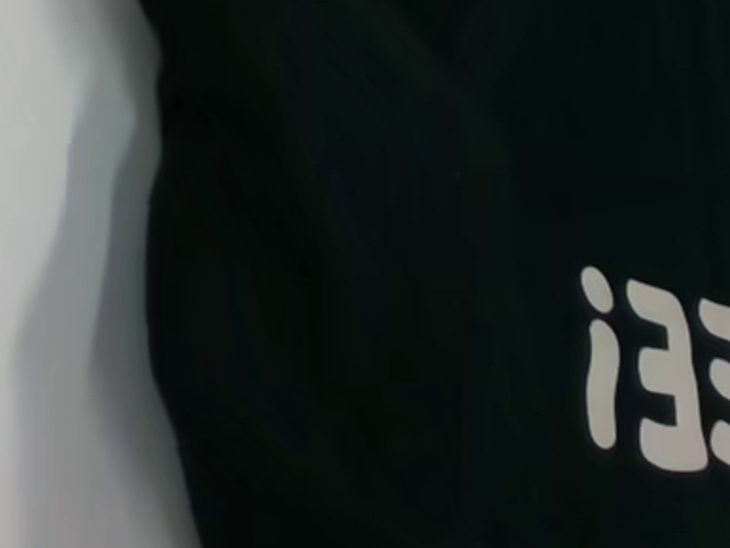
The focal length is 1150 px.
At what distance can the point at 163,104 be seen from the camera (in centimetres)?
22.7

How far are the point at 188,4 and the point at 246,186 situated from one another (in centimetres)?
3.7

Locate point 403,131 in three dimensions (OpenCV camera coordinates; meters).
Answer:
(0.008, -0.030, 0.244)

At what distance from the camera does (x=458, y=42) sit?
0.965 ft

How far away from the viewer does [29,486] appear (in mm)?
189

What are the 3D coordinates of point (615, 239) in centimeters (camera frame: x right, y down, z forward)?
(7.2, -1.0, 33.0)

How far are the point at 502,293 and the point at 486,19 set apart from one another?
0.081m

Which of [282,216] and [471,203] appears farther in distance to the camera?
[471,203]

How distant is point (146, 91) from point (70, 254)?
40 mm

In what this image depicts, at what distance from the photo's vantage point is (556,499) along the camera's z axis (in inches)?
10.84

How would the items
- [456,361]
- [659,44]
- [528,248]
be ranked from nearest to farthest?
[456,361] → [528,248] → [659,44]

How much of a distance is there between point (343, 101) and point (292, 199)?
2.5 cm

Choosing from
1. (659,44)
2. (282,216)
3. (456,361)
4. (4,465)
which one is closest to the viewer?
(4,465)

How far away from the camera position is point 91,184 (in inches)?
8.36

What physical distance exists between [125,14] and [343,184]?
0.178ft

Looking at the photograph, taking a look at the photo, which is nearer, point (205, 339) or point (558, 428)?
point (205, 339)

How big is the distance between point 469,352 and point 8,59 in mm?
116

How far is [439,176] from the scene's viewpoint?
0.827 feet

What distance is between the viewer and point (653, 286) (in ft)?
1.109

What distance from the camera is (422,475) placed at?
24.1 centimetres

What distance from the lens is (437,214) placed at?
25.1cm

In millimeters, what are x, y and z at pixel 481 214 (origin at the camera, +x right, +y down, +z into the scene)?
(27, -14, 266)

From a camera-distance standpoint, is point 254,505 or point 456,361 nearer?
point 254,505
